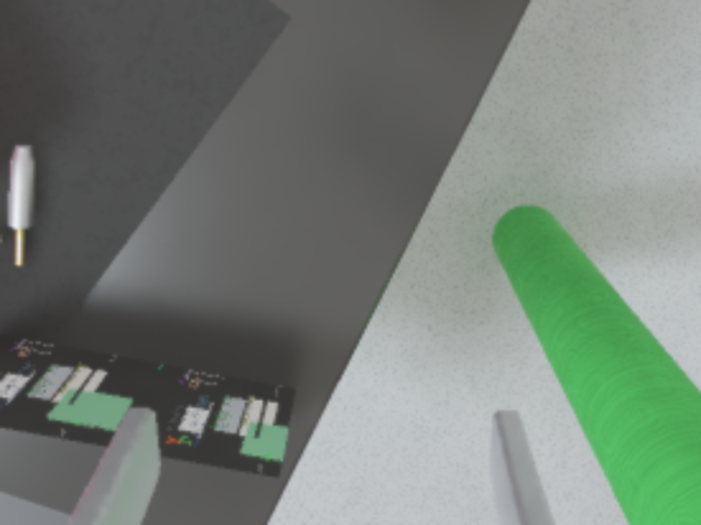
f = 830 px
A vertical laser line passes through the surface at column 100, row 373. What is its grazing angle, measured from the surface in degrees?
0°

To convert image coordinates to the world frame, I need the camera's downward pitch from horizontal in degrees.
72°

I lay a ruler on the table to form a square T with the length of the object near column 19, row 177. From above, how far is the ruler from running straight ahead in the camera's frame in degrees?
83°

